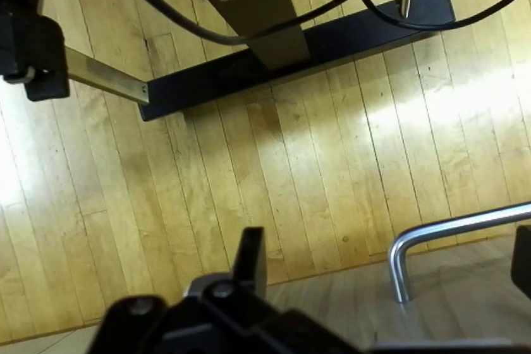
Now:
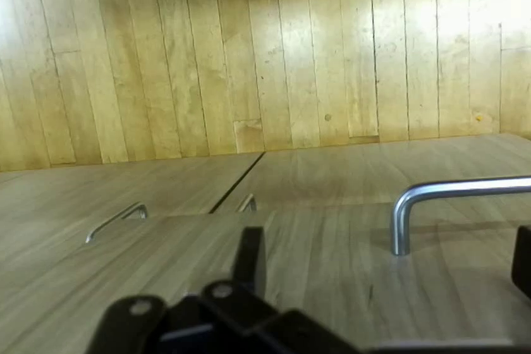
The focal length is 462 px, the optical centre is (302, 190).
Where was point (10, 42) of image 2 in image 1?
[42, 211]
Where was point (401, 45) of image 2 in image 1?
[404, 162]
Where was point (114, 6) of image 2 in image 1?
[134, 166]
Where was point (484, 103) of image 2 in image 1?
[494, 203]
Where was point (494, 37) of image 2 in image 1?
[489, 143]
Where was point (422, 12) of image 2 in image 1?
[417, 130]
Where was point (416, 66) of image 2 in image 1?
[422, 179]
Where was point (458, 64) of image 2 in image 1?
[461, 171]
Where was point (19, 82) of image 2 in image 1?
[52, 246]
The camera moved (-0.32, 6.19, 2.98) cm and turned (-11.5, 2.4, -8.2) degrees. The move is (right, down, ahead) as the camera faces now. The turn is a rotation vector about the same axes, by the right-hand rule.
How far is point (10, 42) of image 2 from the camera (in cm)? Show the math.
In image 1: (42, 211)
Lens distortion: small
Corrected for the turn = (42, 211) rotated by (11.5, -2.4, 8.2) degrees = (17, 77)
Disparity in y = 77 − 42 = 35 px
Pixels from centre = 77 − 190 = -113 px
Depth = (focal length × move down − pixels from centre × move ahead) / disparity = (462 × 6.19 − (-113) × 2.98) / 35 = (2859.78 − (-336.74)) / 35 = 3196.52 / 35 = 91.3 cm
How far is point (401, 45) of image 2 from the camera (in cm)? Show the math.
In image 1: (404, 162)
Lens distortion: small
Corrected for the turn = (404, 162) rotated by (11.5, -2.4, 8.2) degrees = (396, 82)
Disparity in y = 82 − 45 = 37 px
Pixels from centre = 82 − 190 = -108 px
Depth = (focal length × move down − pixels from centre × move ahead) / disparity = (462 × 6.19 − (-108) × 2.98) / 37 = (2859.78 − (-321.84)) / 37 = 3181.62 / 37 = 86.0 cm
